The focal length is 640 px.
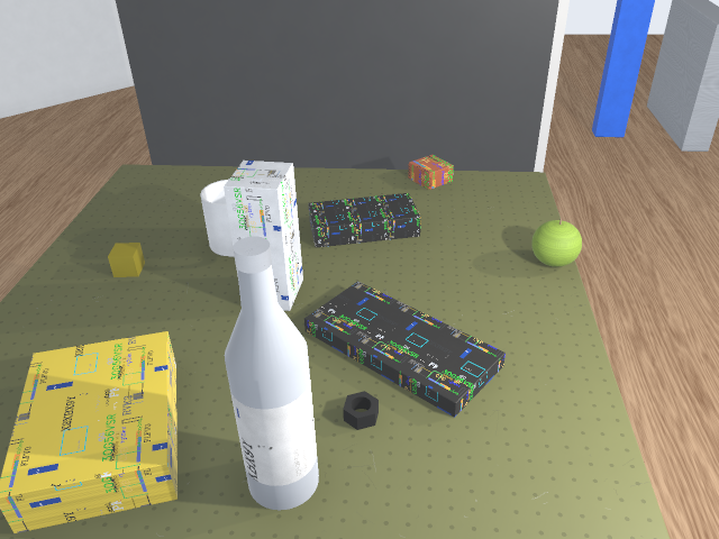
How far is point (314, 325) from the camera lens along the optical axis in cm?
87.7

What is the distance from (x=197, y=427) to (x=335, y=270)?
0.357 m

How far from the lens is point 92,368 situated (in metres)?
0.762

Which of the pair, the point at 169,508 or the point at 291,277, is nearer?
the point at 169,508

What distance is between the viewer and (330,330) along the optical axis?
33.96 inches

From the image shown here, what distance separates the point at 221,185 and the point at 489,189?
0.507 m

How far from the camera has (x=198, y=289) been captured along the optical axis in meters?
0.990

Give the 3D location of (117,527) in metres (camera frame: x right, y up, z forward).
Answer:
(-0.246, -0.262, 0.654)

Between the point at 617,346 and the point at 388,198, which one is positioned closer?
the point at 388,198

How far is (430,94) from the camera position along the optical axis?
1.393 metres

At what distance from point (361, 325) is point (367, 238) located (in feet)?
0.820

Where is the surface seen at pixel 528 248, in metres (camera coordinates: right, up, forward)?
(0.280, 0.034, 1.063)

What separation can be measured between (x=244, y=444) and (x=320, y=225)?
0.503 meters

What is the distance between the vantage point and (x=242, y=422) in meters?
0.606

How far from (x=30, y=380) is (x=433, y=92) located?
3.224ft

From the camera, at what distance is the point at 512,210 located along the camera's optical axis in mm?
1169

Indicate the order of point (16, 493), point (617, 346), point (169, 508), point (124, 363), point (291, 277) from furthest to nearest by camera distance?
point (617, 346) > point (291, 277) > point (124, 363) > point (169, 508) > point (16, 493)

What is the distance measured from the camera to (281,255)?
0.885 meters

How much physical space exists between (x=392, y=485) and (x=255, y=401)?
205 millimetres

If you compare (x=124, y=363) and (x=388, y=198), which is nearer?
(x=124, y=363)

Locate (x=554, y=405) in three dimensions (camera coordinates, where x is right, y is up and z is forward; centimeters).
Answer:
(23.6, -16.5, 77.7)

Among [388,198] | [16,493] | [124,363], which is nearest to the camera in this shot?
[16,493]

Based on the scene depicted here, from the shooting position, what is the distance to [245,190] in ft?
2.739
